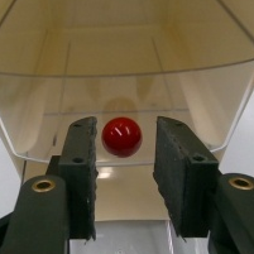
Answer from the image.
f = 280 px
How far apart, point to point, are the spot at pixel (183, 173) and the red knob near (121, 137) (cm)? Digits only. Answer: 4.3
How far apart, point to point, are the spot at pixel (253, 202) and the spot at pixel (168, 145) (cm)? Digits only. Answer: 3.1
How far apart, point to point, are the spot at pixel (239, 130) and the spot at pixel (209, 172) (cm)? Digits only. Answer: 27.2
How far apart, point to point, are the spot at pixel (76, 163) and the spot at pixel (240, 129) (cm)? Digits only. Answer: 29.1
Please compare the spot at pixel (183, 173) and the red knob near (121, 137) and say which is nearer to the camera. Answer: spot at pixel (183, 173)
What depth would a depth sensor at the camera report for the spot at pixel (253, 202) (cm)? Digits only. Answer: 6.5
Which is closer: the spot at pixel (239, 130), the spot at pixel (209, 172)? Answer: spot at pixel (209, 172)
